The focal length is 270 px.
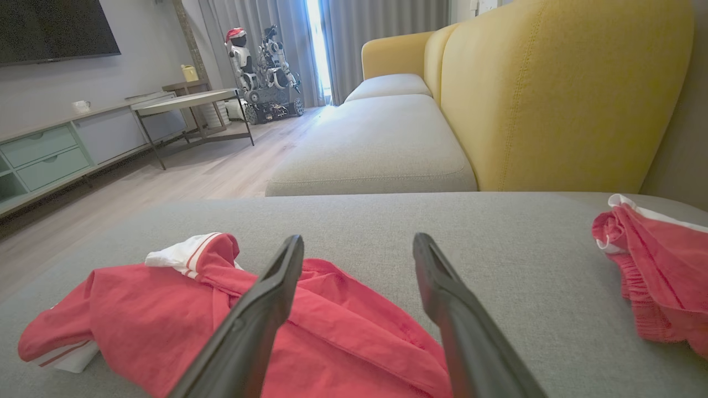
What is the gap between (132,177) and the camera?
2085 millimetres

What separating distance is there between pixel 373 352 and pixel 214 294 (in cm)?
15.6

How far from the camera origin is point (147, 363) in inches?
9.07

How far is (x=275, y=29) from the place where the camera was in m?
3.158

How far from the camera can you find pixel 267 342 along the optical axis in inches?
2.92

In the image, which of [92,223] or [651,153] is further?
[92,223]

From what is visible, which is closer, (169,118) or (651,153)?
(651,153)

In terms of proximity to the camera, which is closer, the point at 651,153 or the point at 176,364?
the point at 176,364

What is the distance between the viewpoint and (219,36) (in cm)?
343.4

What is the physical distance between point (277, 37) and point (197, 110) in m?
1.329

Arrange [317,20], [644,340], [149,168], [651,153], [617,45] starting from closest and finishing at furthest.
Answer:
[644,340] < [617,45] < [651,153] < [149,168] < [317,20]

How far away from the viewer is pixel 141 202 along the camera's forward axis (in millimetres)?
1634

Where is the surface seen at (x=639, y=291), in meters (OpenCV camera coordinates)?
(0.228, 0.056, 0.208)

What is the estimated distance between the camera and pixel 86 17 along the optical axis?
2029 mm

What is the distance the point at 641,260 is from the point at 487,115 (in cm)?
48.7

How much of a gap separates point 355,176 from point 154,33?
3406mm

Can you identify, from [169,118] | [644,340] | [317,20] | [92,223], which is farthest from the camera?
[317,20]

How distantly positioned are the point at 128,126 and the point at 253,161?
113.3cm

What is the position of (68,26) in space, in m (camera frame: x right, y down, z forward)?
(-2.174, -1.475, 1.902)

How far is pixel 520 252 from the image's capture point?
31.8 centimetres

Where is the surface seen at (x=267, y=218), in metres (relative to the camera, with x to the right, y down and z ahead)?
(-0.149, -0.005, 0.469)

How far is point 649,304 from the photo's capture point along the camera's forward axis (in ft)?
0.661

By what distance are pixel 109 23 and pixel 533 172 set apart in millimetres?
3457
